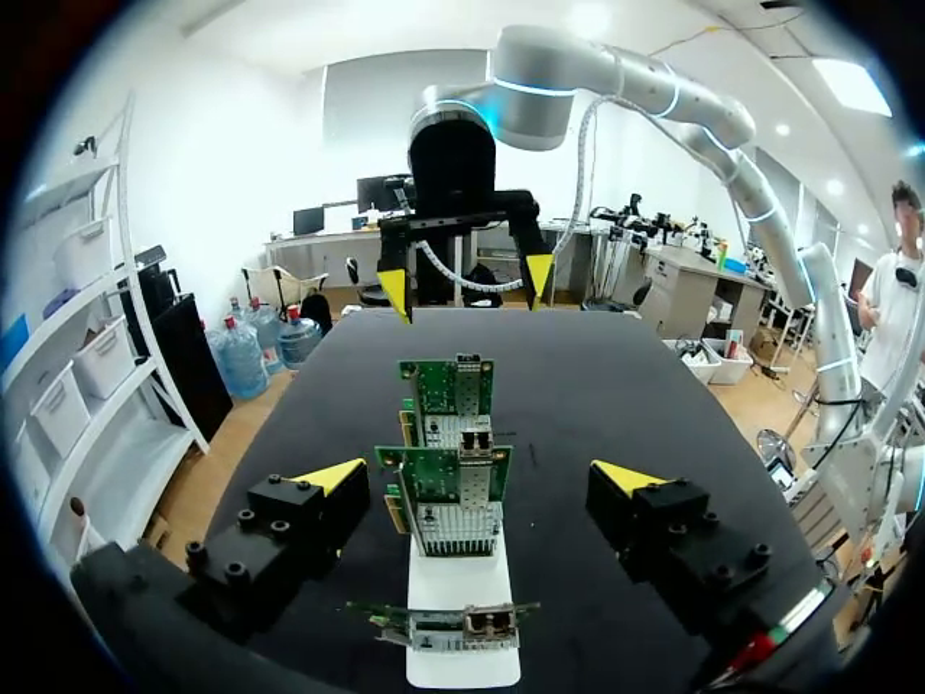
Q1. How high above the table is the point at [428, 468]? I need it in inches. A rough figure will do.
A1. 5 in

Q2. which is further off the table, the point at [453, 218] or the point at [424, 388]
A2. the point at [453, 218]

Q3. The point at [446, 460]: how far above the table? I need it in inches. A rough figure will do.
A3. 6 in

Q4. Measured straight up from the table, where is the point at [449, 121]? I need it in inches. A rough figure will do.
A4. 12 in

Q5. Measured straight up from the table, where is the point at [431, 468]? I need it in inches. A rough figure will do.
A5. 5 in

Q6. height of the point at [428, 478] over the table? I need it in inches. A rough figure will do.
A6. 5 in

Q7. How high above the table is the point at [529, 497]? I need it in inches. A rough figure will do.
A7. 0 in

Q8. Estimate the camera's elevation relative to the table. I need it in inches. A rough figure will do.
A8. 10 in

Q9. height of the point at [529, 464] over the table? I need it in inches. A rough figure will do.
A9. 0 in

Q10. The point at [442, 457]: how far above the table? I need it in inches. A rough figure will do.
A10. 6 in

